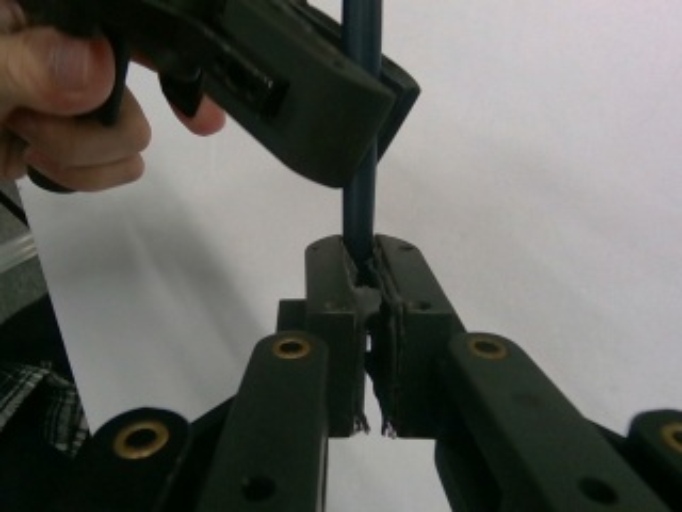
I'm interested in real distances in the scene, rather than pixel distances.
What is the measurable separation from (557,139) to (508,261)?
10.0 cm

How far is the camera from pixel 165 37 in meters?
0.099

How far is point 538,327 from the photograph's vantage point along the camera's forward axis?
0.214 meters

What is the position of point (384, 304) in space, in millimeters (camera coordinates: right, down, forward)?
(8, 9, 87)

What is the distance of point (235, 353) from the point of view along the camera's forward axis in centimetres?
22.0

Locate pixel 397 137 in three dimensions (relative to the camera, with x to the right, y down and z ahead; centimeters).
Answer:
(3.6, -7.7, 30.3)

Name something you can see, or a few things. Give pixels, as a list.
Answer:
- slim dark pencil [359, 208]

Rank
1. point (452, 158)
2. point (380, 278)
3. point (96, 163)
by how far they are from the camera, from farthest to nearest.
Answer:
point (452, 158) > point (96, 163) > point (380, 278)

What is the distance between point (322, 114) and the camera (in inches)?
3.56

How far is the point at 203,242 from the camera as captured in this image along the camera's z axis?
0.265 meters

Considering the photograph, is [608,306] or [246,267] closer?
[608,306]

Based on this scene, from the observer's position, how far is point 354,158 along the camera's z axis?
9.7 centimetres

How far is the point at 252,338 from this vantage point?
22.4 cm

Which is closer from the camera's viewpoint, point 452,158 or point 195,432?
point 195,432

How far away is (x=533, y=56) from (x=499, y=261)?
19.2 centimetres

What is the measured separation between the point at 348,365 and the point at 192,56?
0.074 m

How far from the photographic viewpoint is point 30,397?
0.865ft
